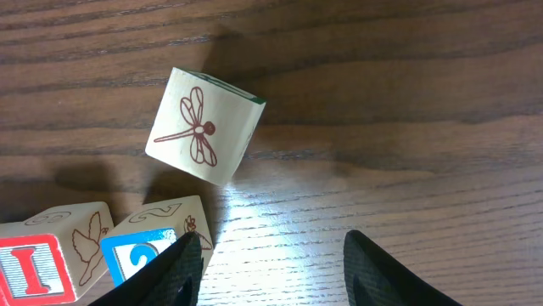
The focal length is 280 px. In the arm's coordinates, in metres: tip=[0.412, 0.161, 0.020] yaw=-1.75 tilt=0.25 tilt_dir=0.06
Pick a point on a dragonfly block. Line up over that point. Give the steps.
Dragonfly block: at (151, 229)
Spot straight below the gripper: (273, 217)
Offset right in the picture ≈ -0.042 m
Offset up in the picture ≈ 0.007 m (as if seen from straight overhead; perspective puts the point's pixel below the landing spot)
Picture right, in the arm's axes = (cos(yaw), sin(yaw)) = (cos(-1.75), sin(-1.75)) = (-0.178, -0.984)
Picture up, in the arm's axes = (-sin(yaw), cos(yaw)) = (0.984, -0.178)
Move = offset right · picture right + offset up · picture up = -0.042 · (-0.178, -0.984) + 0.007 · (0.984, -0.178) = (0.014, 0.040) m
Target = tip + move = (0.412, 0.161) + (0.014, 0.040) = (0.426, 0.201) m
Distance to move = √(0.014² + 0.040²) = 0.042 m
Lined up to begin with (within 0.02 m)? 0.042 ≥ 0.02, so no
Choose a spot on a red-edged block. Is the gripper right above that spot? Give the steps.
Red-edged block: at (29, 251)
Spot straight below the gripper: (273, 217)
Offset right in the picture ≈ -0.089 m
Offset up in the picture ≈ -0.003 m
Picture right, in the arm's axes = (cos(yaw), sin(yaw)) = (cos(-1.75), sin(-1.75)) = (-0.178, -0.984)
Picture up, in the arm's axes = (-sin(yaw), cos(yaw)) = (0.984, -0.178)
Move = offset right · picture right + offset up · picture up = -0.089 · (-0.178, -0.984) + (-0.003) · (0.984, -0.178) = (0.013, 0.088) m
Target = tip + move = (0.412, 0.161) + (0.013, 0.088) = (0.425, 0.249) m
Distance to move = √(0.013² + 0.088²) = 0.089 m
Lined up (within 0.02 m)? 0.089 ≥ 0.02, so no
